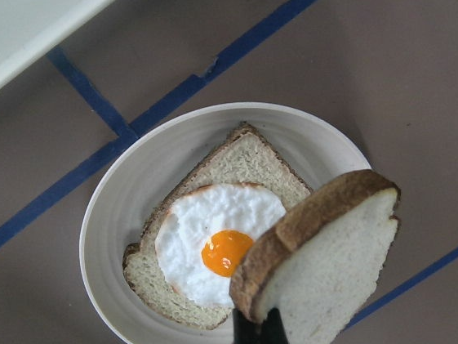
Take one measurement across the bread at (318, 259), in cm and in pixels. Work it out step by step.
Actual size ~ 6.8 cm
Edge pixels: (279, 308), (385, 180)
Apparent size = sqrt((385 - 279)**2 + (308 - 180)**2) = 166 px
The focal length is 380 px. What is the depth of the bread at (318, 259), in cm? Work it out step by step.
Distance from the camera = focal length * actual size / apparent size = 380 * 6.8 / 166 = 15.6 cm
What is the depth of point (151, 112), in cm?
22.6
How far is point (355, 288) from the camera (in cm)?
19.2
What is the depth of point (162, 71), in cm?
21.8
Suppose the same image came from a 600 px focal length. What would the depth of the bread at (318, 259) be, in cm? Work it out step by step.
Distance from the camera = focal length * actual size / apparent size = 600 * 6.8 / 166 = 24.6 cm
